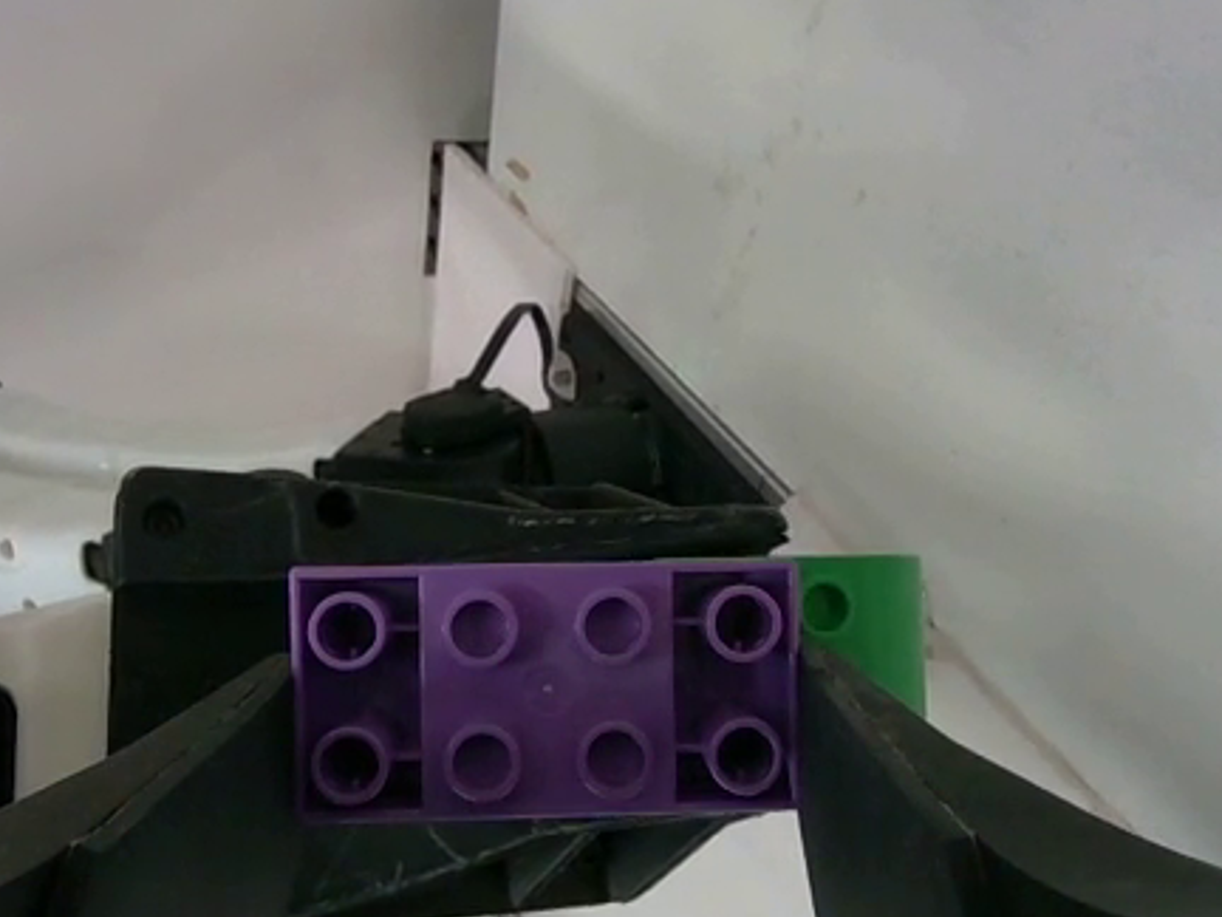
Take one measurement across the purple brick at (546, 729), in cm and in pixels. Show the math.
Physical span ≈ 3.2 cm
Opposite edges: (543, 565), (548, 820)
Apparent span = sqrt((548 - 543)^2 + (820 - 565)^2) = 255 px
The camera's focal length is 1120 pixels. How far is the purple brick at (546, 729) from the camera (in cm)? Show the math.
Distance from the camera = focal length * physical span / apparent span = 1120 * 3.2 / 255 = 14.1 cm
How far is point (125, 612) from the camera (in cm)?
21.4
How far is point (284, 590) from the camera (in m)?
0.212
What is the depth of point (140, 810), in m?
0.091
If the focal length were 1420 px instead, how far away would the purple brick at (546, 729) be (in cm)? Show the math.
Distance from the camera = focal length * physical span / apparent span = 1420 * 3.2 / 255 = 17.8 cm
